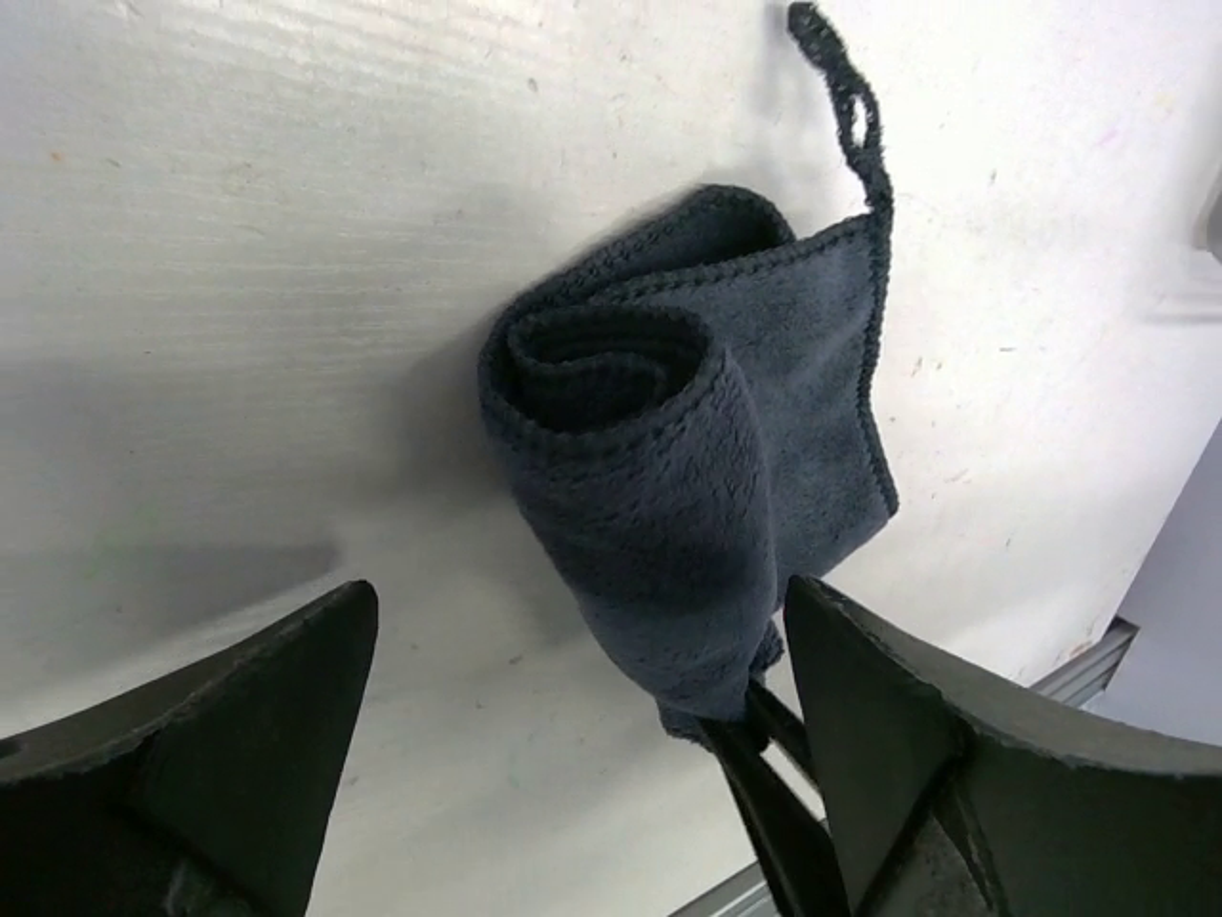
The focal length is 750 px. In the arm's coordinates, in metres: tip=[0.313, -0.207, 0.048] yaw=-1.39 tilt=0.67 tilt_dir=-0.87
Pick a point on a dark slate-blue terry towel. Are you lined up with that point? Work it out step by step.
Dark slate-blue terry towel: at (676, 386)
Spot straight below the gripper: (562, 567)
Error right in the picture ≈ 0.022 m
Error up in the picture ≈ 0.039 m
Picture right, in the arm's axes = (cos(yaw), sin(yaw)) = (cos(-1.39), sin(-1.39)) = (0.180, -0.984)
Picture up, in the arm's axes = (-sin(yaw), cos(yaw)) = (0.984, 0.180)
Move = error right * picture right + error up * picture up = 0.022 * (0.180, -0.984) + 0.039 * (0.984, 0.180) = (0.042, -0.015) m
Goal = tip + move = (0.313, -0.207) + (0.042, -0.015) = (0.355, -0.222) m
Length of the move = sqrt(0.042^2 + (-0.015)^2) = 0.045 m
Lined up (within 0.02 m)? 0.045 >= 0.02, so no
